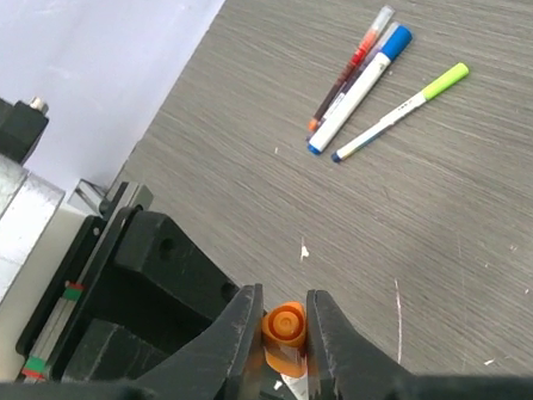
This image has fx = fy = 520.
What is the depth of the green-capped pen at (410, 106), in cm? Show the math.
Actual span ≈ 13.9 cm
Endpoints: (334, 161), (466, 66)
Apparent span = sqrt((466 - 334)^2 + (161 - 66)^2) = 163 px
Distance from the camera = focal length * actual span / apparent span = 520 * 13.9 / 163 = 44.3 cm
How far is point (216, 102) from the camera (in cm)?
61.5
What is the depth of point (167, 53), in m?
0.703
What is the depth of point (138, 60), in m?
0.685
